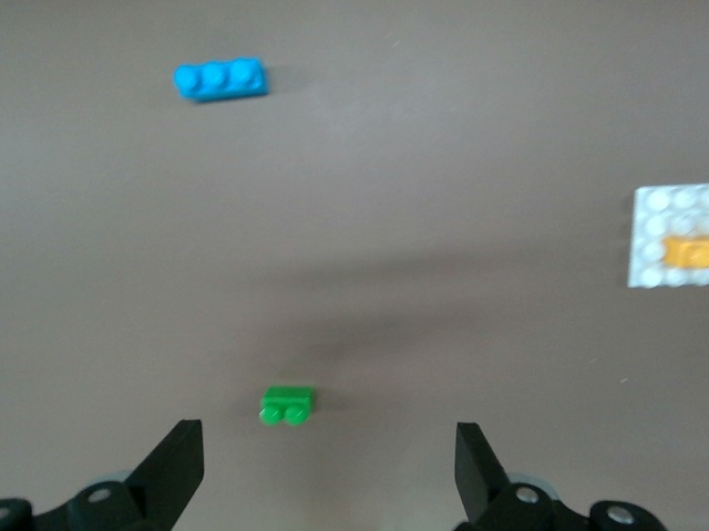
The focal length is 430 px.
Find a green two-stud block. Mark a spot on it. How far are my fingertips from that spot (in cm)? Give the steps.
Where the fingertips would meet: pixel (331, 432), depth ≈ 16.4 cm
Green two-stud block: pixel (289, 404), depth ≈ 57.0 cm
Forward = object depth − fingertip depth = 57.0 − 16.4 = 40.6 cm
Right of the fingertips ≈ -8.0 cm
Down from the fingertips ≈ 11.6 cm
Distance = √(forward² + right² + down²) = √(40.6² + (-8.0)² + 11.6²) = 43.0 cm
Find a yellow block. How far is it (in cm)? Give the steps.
Location: (688, 253)
Edges: (685, 237), (685, 268)
Apparent size = 268 − 237 = 31 px
Actual size ≈ 3.9 cm
Distance = focal length × actual size / apparent size = 430 × 3.9 / 31 = 54.1 cm
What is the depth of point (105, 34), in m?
0.511
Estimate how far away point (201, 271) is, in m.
0.576
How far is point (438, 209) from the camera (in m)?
0.544
